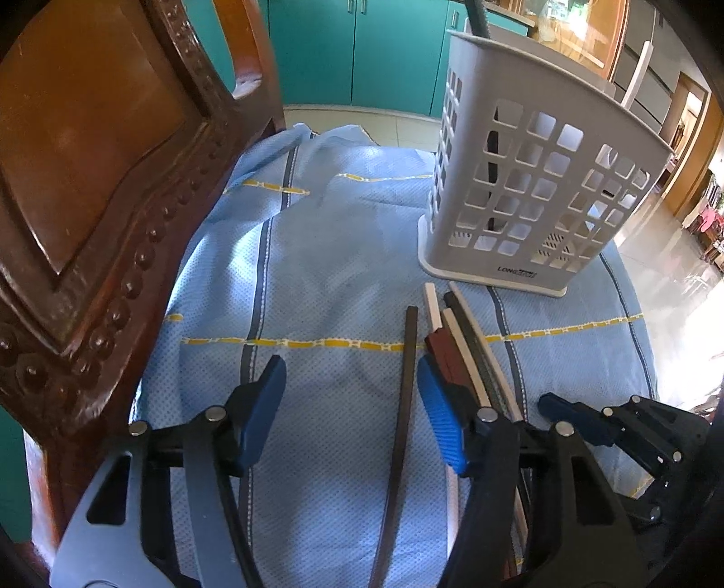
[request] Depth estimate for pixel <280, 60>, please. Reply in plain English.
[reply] The distance from the camera to pixel <280, 60> is 100.9cm.
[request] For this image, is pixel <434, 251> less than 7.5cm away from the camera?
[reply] no
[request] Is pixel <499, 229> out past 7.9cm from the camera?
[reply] yes
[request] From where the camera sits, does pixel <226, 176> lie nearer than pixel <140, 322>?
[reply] no
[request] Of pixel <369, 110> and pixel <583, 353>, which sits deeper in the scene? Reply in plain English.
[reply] Of pixel <369, 110> and pixel <583, 353>, the more remote from the camera is pixel <369, 110>.
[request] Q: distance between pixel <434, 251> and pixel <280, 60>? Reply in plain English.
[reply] As the crow flies, pixel <434, 251> to pixel <280, 60> is 146.7cm.
